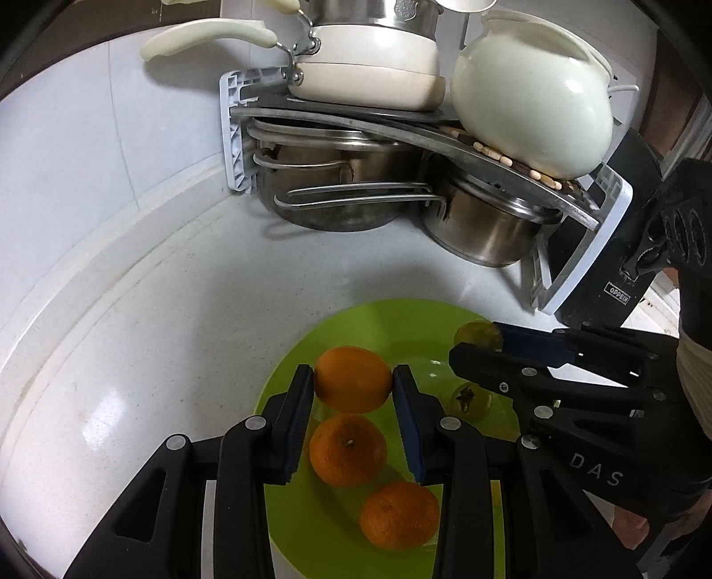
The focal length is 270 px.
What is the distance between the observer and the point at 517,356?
13.3 centimetres

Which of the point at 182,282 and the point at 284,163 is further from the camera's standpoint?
the point at 182,282

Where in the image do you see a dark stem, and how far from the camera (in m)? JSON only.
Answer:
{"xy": [465, 397], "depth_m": 0.155}

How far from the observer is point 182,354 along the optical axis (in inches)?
7.07

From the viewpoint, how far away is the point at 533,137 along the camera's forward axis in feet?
0.458

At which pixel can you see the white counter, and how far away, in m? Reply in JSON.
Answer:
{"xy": [178, 312], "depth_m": 0.203}

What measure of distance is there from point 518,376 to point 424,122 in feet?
0.712

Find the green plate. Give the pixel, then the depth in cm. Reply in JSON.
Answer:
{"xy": [378, 319], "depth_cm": 20.1}

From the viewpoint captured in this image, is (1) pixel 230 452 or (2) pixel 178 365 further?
(2) pixel 178 365

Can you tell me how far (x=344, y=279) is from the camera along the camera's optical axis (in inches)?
9.76

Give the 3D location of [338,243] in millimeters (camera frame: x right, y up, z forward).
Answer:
(-15, 60, 281)

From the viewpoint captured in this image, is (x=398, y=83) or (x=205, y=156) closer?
(x=398, y=83)

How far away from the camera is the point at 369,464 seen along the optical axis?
120 millimetres

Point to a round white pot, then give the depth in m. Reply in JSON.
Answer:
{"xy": [530, 98], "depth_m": 0.118}

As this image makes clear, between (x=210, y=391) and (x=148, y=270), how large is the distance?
16.4 centimetres

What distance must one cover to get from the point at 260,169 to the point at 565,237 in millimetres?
394

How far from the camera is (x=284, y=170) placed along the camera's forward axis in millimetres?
235

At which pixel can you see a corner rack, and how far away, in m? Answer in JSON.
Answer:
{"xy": [401, 129], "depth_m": 0.183}

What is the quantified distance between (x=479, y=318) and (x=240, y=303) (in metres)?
0.198

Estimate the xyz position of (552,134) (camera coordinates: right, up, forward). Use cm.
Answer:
(14.3, 12.0, 12.9)

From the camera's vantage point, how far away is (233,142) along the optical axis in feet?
0.857

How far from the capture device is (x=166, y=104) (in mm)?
178
